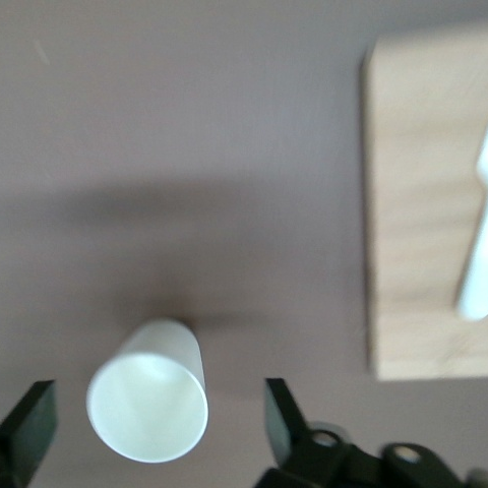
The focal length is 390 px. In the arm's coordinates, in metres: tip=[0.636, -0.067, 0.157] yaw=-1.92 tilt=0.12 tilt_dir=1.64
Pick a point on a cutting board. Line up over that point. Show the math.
Cutting board: pixel (435, 85)
Spot straight below the gripper: (193, 286)
Offset right in the image ≈ 0.171 m
Offset up in the image ≈ 0.147 m
Image right, in the arm's axes = (cos(yaw), sin(yaw)) = (cos(-1.92), sin(-1.92)) = (-0.342, -0.940)
Image up, in the arm's axes = (-sin(yaw), cos(yaw)) = (0.940, -0.342)
Move = offset right × image right + offset up × image up = 0.171 × (-0.342, -0.940) + 0.147 × (0.940, -0.342) = (0.080, -0.211) m
Target = tip + move = (0.636, -0.067) + (0.080, -0.211) = (0.716, -0.278) m
Distance to move = √(0.080² + (-0.211)²) = 0.226 m
Lined up to begin with (within 0.02 m)? 0.226 ≥ 0.02, so no
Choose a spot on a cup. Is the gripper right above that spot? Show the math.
Cup: pixel (146, 397)
Spot straight below the gripper: (193, 286)
Offset right in the image ≈ -0.033 m
Offset up in the image ≈ -0.078 m
Image right, in the arm's axes = (cos(yaw), sin(yaw)) = (cos(-1.92), sin(-1.92)) = (-0.342, -0.940)
Image up, in the arm's axes = (-sin(yaw), cos(yaw)) = (0.940, -0.342)
Move = offset right × image right + offset up × image up = -0.033 × (-0.342, -0.940) + (-0.078) × (0.940, -0.342) = (-0.062, 0.058) m
Target = tip + move = (0.636, -0.067) + (-0.062, 0.058) = (0.574, -0.009) m
Distance to move = √((-0.062)² + 0.058²) = 0.085 m
Lined up (within 0.02 m)? 0.085 ≥ 0.02, so no
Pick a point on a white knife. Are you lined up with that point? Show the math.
White knife: pixel (483, 280)
Spot straight below the gripper: (193, 286)
Offset right in the image ≈ 0.216 m
Offset up in the image ≈ 0.009 m
Image right, in the arm's axes = (cos(yaw), sin(yaw)) = (cos(-1.92), sin(-1.92)) = (-0.342, -0.940)
Image up, in the arm's axes = (-sin(yaw), cos(yaw)) = (0.940, -0.342)
Move = offset right × image right + offset up × image up = 0.216 × (-0.342, -0.940) + 0.009 × (0.940, -0.342) = (-0.065, -0.206) m
Target = tip + move = (0.636, -0.067) + (-0.065, -0.206) = (0.571, -0.273) m
Distance to move = √((-0.065)² + (-0.206)²) = 0.216 m
Lined up (within 0.02 m)? 0.216 ≥ 0.02, so no
